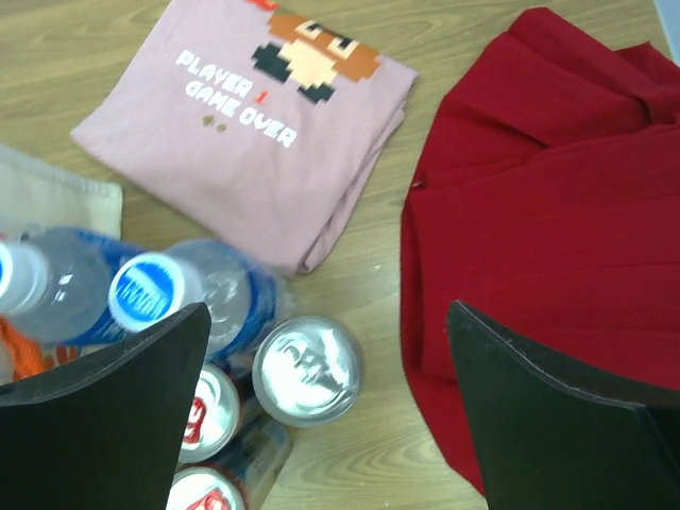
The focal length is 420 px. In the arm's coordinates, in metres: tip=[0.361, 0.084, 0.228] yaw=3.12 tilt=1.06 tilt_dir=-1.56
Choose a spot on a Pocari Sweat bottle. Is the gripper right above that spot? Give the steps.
Pocari Sweat bottle: pixel (57, 273)
Going straight down, the gripper lands at: (339, 320)
Offset right in the picture ≈ -0.125 m
Offset up in the picture ≈ 0.020 m
Picture right, in the arm's axes = (cos(yaw), sin(yaw)) = (cos(3.12), sin(3.12)) = (-1.000, 0.022)
Picture up, in the arm's axes = (-sin(yaw), cos(yaw)) = (-0.022, -1.000)
Move = offset right * picture right + offset up * picture up = -0.125 * (-1.000, 0.022) + 0.020 * (-0.022, -1.000) = (0.125, -0.023) m
Target = tip + move = (0.361, 0.084) + (0.125, -0.023) = (0.486, 0.061) m
Length of the move = sqrt(0.125^2 + (-0.023)^2) = 0.127 m
Lined up (within 0.02 m)? 0.127 >= 0.02, so no
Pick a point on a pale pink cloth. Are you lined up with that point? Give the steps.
Pale pink cloth: pixel (274, 185)
Going straight down, the gripper lands at: (339, 320)
Offset right in the picture ≈ -0.063 m
Offset up in the picture ≈ 0.120 m
Picture right, in the arm's axes = (cos(yaw), sin(yaw)) = (cos(3.12), sin(3.12)) = (-1.000, 0.022)
Picture up, in the arm's axes = (-sin(yaw), cos(yaw)) = (-0.022, -1.000)
Move = offset right * picture right + offset up * picture up = -0.063 * (-1.000, 0.022) + 0.120 * (-0.022, -1.000) = (0.060, -0.121) m
Target = tip + move = (0.361, 0.084) + (0.060, -0.121) = (0.421, -0.037) m
Length of the move = sqrt(0.060^2 + (-0.121)^2) = 0.135 m
Lined up (within 0.02 m)? 0.135 >= 0.02, so no
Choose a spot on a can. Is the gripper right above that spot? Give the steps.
Can: pixel (308, 367)
Going straight down, the gripper lands at: (339, 320)
Offset right in the picture ≈ -0.015 m
Offset up in the picture ≈ -0.023 m
Picture right, in the arm's axes = (cos(yaw), sin(yaw)) = (cos(3.12), sin(3.12)) = (-1.000, 0.022)
Picture up, in the arm's axes = (-sin(yaw), cos(yaw)) = (-0.022, -1.000)
Move = offset right * picture right + offset up * picture up = -0.015 * (-1.000, 0.022) + (-0.023) * (-0.022, -1.000) = (0.016, 0.023) m
Target = tip + move = (0.361, 0.084) + (0.016, 0.023) = (0.377, 0.107) m
Length of the move = sqrt(0.016^2 + 0.023^2) = 0.028 m
Lined up (within 0.02 m)? 0.028 >= 0.02, so no
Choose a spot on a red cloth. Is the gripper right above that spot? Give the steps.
Red cloth: pixel (542, 209)
Going straight down, the gripper lands at: (339, 320)
Offset right in the picture ≈ 0.155 m
Offset up in the picture ≈ 0.089 m
Picture right, in the arm's axes = (cos(yaw), sin(yaw)) = (cos(3.12), sin(3.12)) = (-1.000, 0.022)
Picture up, in the arm's axes = (-sin(yaw), cos(yaw)) = (-0.022, -1.000)
Move = offset right * picture right + offset up * picture up = 0.155 * (-1.000, 0.022) + 0.089 * (-0.022, -1.000) = (-0.157, -0.086) m
Target = tip + move = (0.361, 0.084) + (-0.157, -0.086) = (0.204, -0.002) m
Length of the move = sqrt((-0.157)^2 + (-0.086)^2) = 0.179 m
Lined up (within 0.02 m)? 0.179 >= 0.02, so no
